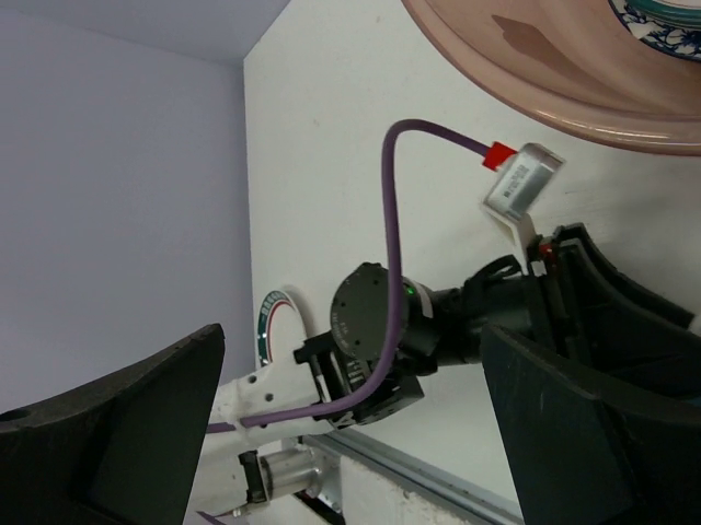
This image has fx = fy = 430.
Distance, the surface at (562, 238) to the surface at (513, 228) (cm)? No need to be exact. Don't use digits.
Five centimetres
Which one is more distant from the lens: the surface at (114, 271) or the surface at (485, 362)?
The surface at (114, 271)
What is the distance between the camera and the surface at (452, 256) (cm)? No need to be exact. Don't use digits.
Forty-four centimetres
